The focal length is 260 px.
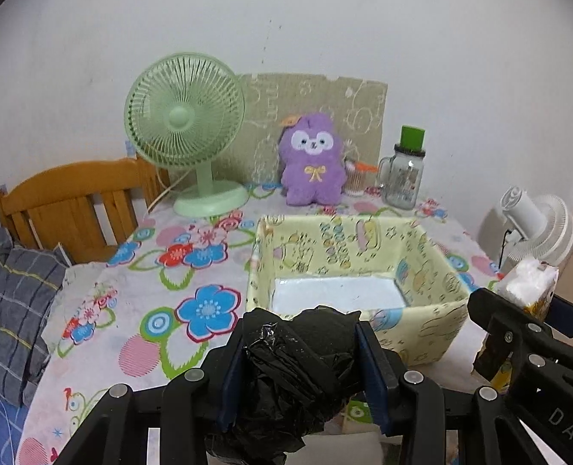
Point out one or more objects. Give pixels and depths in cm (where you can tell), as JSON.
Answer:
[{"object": "grey pillow", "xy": [12, 301]}, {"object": "crumpled black bag", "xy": [293, 382], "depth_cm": 8.3}, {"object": "cardboard sheet", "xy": [341, 99], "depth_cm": 56.5}]

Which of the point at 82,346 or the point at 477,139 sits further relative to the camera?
the point at 477,139

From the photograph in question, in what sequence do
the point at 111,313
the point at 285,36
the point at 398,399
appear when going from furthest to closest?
the point at 285,36 > the point at 111,313 > the point at 398,399

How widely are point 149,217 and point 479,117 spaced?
0.895 meters

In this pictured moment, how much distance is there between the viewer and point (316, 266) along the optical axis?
32.6cm

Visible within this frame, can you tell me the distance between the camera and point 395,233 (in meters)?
0.308

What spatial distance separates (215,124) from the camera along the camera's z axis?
0.402 meters

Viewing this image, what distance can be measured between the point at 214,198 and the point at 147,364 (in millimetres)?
372

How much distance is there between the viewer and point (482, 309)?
10.0 cm

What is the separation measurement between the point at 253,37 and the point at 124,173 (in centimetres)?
47.1

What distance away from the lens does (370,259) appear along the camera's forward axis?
323 millimetres

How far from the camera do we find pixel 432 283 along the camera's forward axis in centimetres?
24.2

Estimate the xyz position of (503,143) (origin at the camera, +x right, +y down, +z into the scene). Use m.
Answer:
(0.664, -0.301, 0.582)

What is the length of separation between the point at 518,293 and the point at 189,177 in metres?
0.686

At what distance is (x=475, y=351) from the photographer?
230 millimetres

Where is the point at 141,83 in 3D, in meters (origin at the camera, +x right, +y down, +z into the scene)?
(-0.241, -0.251, 0.336)

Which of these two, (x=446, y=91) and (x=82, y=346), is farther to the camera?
(x=446, y=91)

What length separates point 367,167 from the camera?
21.72 inches
